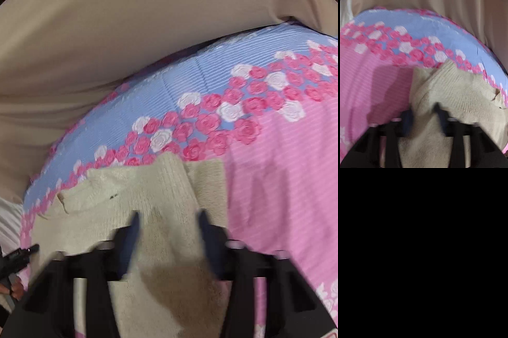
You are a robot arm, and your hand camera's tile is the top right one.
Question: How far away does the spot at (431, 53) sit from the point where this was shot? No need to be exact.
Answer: Around 18 cm.

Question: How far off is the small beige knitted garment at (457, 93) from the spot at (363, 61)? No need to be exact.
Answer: Around 21 cm.

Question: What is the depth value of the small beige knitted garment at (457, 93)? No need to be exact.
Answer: Around 14 cm.

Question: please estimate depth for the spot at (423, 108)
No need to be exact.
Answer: Around 11 cm.

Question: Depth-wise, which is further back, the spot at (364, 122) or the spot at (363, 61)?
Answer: The spot at (363, 61).

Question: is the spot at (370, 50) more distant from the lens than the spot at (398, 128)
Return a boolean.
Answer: True

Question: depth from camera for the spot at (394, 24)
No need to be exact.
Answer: Around 19 cm.

